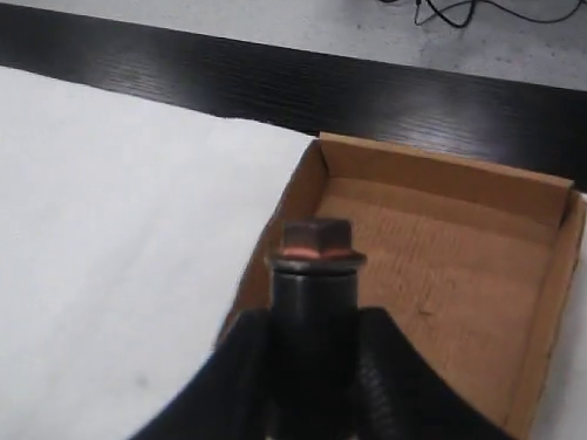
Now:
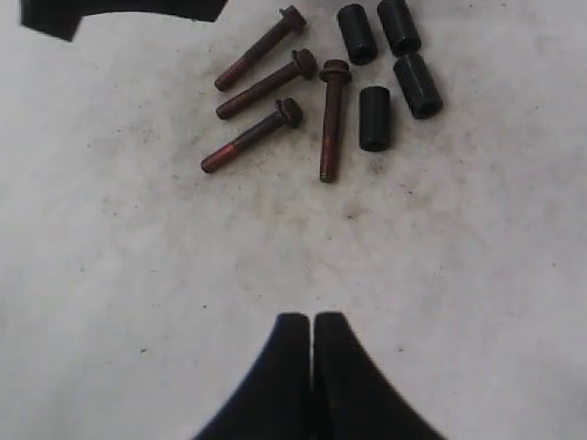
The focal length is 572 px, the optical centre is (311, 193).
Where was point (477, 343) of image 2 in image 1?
out of view
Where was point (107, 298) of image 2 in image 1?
out of view
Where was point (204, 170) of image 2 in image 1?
out of view
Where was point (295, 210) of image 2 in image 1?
out of view
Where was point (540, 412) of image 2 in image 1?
out of view
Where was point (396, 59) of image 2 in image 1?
out of view
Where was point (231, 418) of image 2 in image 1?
on the gripper
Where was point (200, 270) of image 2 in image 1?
out of view
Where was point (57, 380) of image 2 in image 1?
out of view
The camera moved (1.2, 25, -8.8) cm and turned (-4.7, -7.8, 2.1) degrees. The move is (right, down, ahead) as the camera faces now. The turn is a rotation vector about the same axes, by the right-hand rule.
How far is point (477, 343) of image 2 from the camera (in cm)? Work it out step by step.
Same point in image 1: out of view, so can't triangulate
Estimated depth: about 27.5 cm
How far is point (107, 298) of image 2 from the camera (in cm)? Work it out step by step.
Same point in image 1: out of view, so can't triangulate
Estimated depth: about 37.2 cm
